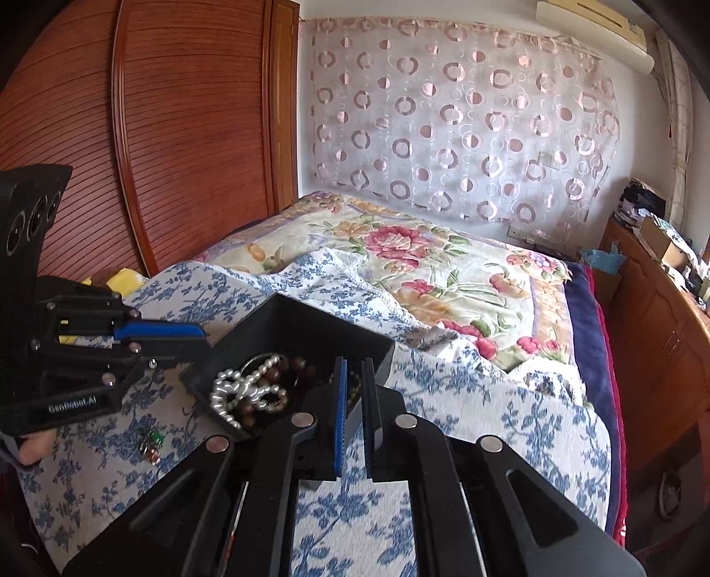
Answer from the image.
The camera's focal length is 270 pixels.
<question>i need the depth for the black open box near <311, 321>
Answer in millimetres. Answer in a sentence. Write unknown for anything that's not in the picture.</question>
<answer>From where the picture was taken, the black open box near <311, 321> is about 248 mm away.</answer>
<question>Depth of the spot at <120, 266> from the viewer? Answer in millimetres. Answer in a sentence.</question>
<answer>Seen from the camera, the spot at <120, 266> lies at a depth of 673 mm.</answer>
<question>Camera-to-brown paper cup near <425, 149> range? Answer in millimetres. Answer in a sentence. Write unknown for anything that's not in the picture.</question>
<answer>unknown</answer>
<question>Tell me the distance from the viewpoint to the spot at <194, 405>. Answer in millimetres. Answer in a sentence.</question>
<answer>In this image, the depth of the spot at <194, 405> is roughly 217 mm.</answer>
